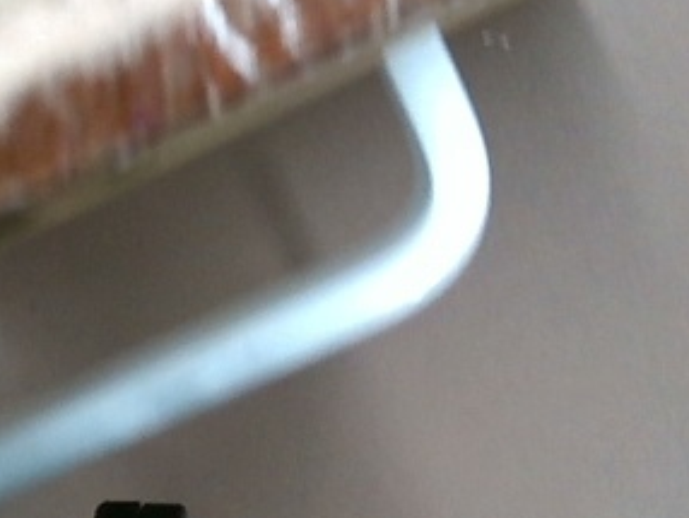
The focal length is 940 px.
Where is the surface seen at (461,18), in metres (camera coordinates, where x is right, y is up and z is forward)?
(0.030, 0.064, 0.251)

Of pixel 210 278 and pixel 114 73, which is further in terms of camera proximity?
pixel 210 278

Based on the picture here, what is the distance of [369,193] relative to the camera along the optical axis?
256 millimetres

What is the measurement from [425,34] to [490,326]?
0.157 meters

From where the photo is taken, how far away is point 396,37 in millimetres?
117

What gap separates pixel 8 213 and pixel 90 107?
1.8 centimetres

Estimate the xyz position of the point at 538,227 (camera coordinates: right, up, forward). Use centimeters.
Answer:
(5.1, 0.9, 26.0)

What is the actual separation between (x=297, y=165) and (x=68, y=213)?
6.5 centimetres

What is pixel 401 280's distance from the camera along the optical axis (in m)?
0.125

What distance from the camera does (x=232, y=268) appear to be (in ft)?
0.845

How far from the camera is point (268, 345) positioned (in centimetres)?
12.5

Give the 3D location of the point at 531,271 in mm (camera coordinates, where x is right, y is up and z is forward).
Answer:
(49, -3, 262)

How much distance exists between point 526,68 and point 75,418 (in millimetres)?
169

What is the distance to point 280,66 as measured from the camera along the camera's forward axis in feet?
0.381

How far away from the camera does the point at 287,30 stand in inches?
4.58

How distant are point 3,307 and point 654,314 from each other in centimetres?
17.8

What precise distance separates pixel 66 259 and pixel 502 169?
12.2 centimetres

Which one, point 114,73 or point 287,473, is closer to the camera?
point 114,73

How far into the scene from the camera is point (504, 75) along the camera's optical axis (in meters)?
0.253

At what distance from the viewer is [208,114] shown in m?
0.117
